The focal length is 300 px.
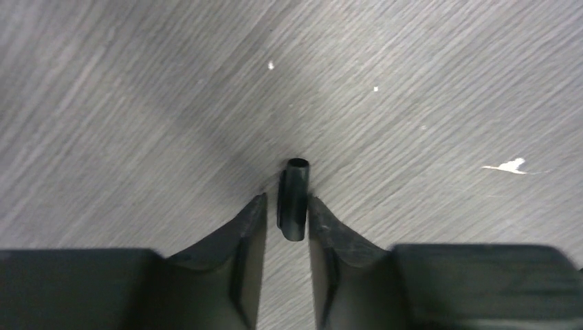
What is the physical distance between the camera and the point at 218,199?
150 millimetres

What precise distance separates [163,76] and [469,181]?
152 mm

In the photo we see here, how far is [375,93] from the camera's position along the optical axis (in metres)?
0.128

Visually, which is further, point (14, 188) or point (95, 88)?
point (14, 188)

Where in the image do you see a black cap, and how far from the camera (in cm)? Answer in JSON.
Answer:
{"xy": [295, 181], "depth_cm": 13.7}

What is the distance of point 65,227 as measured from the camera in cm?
15.5

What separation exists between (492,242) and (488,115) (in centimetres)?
8.0

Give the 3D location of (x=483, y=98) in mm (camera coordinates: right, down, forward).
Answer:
(85, -30, 130)

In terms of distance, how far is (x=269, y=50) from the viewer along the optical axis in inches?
4.68

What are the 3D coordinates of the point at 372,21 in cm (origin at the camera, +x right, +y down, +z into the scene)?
(3.2, -5.7, 11.5)

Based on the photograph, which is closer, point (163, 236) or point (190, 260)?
point (190, 260)

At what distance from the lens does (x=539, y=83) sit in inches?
5.04

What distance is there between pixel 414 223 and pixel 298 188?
7.1 centimetres

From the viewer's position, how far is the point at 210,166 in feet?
0.463

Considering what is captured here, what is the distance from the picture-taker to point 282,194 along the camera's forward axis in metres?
0.144

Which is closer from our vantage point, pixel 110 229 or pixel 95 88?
pixel 95 88

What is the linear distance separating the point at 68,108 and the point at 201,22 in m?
0.070

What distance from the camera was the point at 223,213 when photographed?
0.505 ft
